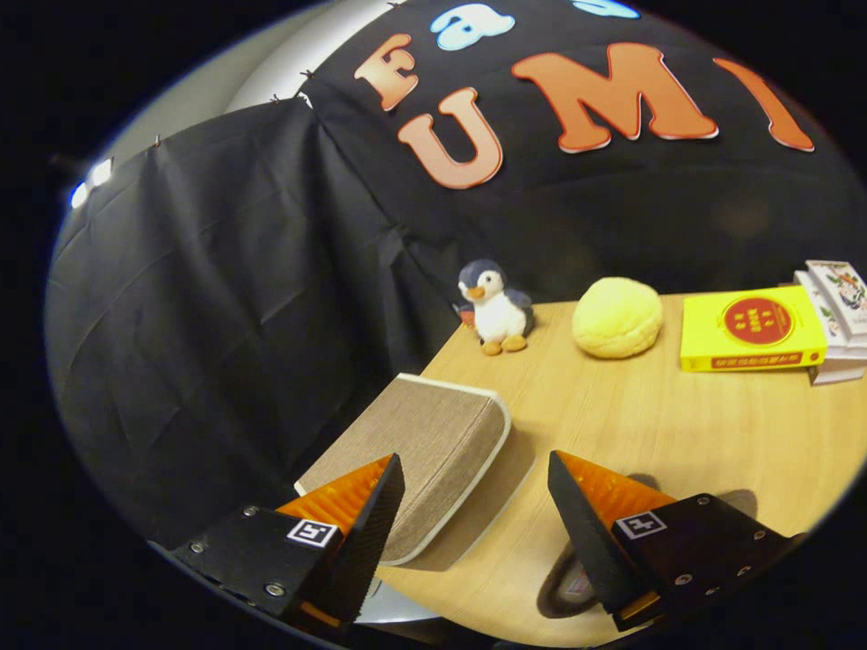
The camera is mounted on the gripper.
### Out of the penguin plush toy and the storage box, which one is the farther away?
penguin plush toy

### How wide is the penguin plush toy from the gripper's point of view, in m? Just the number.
0.124

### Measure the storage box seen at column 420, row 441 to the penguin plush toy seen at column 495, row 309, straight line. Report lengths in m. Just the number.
0.399

